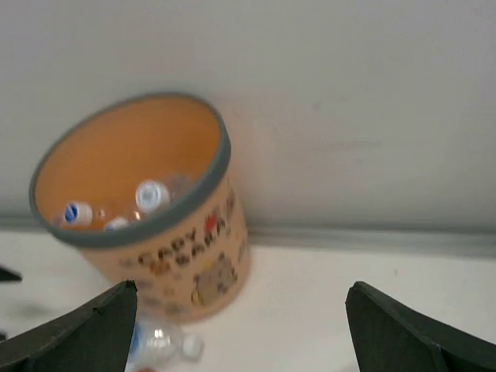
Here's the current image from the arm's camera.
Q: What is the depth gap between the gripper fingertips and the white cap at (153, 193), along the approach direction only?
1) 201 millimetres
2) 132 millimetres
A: 1
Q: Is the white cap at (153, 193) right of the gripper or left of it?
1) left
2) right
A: 1
